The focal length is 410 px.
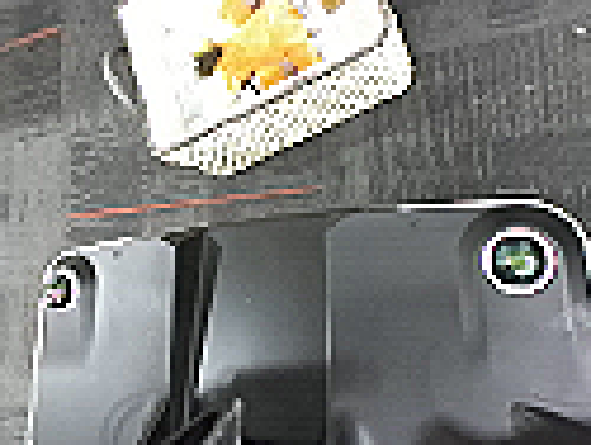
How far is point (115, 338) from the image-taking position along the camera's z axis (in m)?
0.52

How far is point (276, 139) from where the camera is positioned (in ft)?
2.28

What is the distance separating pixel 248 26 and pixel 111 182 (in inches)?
19.66

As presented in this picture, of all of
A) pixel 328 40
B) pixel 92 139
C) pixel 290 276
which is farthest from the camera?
pixel 92 139

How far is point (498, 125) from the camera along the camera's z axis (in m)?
0.61

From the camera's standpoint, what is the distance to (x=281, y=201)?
0.75 meters

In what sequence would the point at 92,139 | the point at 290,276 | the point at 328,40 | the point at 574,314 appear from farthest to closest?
the point at 92,139 > the point at 328,40 > the point at 290,276 > the point at 574,314

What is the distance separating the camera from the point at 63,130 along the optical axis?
3.190 ft

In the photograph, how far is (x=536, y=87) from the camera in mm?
587

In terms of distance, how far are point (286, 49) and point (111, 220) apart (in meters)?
0.55

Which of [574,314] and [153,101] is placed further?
[153,101]

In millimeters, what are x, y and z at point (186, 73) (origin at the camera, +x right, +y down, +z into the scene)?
(-185, -254, 712)

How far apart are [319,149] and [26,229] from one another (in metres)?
0.76

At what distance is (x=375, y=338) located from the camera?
38.3 centimetres

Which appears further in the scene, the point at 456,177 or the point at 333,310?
the point at 456,177

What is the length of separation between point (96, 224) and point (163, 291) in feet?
1.67

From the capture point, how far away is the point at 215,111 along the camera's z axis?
0.68 m

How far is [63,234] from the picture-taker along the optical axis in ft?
3.14

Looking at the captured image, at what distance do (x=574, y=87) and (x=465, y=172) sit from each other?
0.605 feet

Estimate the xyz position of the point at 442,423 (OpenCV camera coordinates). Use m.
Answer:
(0.126, 0.172, 0.346)

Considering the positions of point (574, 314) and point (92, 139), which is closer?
point (574, 314)

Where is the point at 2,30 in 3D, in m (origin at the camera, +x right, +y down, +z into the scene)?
(-0.747, -0.489, 1.077)

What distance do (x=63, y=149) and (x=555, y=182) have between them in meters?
0.99
